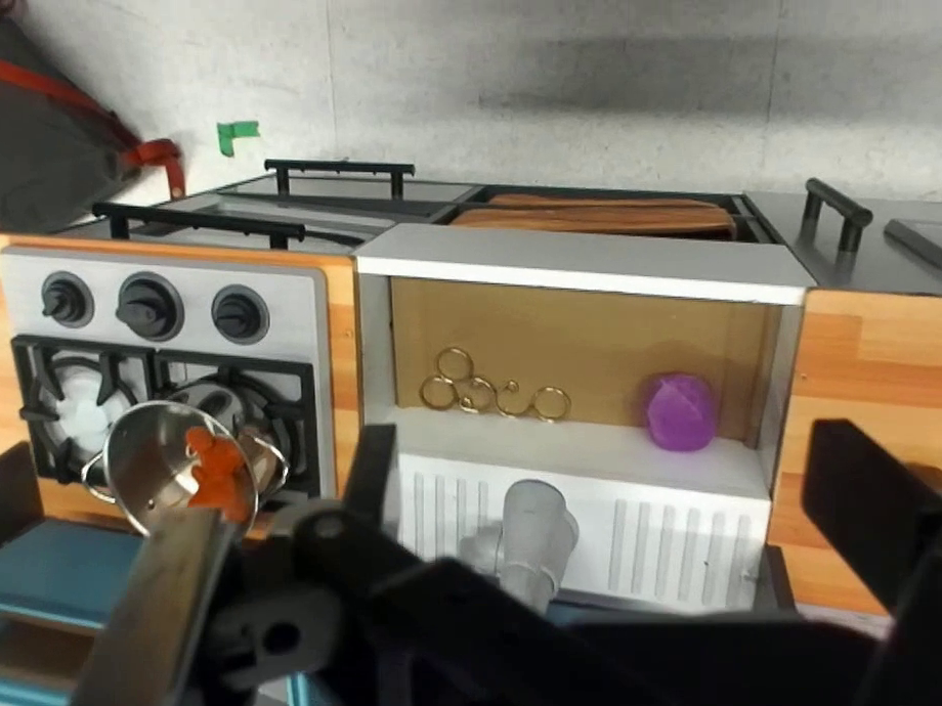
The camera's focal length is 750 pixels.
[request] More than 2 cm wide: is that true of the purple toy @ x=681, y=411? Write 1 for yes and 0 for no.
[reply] 1
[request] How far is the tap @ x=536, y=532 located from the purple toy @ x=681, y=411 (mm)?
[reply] The distance is about 164 mm.
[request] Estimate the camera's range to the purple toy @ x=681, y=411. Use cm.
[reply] About 62.0 cm from the camera.
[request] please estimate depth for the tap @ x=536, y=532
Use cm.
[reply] 55.8 cm, roughly.
